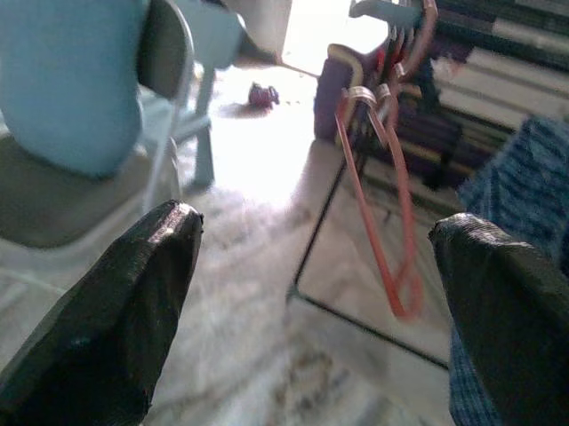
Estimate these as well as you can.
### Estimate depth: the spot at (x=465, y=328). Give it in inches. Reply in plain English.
The depth is 3.4 inches.

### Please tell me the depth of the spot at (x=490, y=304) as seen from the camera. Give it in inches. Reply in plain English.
3.0 inches from the camera.

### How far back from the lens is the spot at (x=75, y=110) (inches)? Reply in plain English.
Maybe 24.8 inches.

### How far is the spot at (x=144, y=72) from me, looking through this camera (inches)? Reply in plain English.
Its depth is about 25.9 inches.

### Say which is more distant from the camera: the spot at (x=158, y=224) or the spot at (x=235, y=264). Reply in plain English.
It's the spot at (x=235, y=264).

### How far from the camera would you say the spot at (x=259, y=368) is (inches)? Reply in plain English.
Roughly 33.9 inches from the viewpoint.

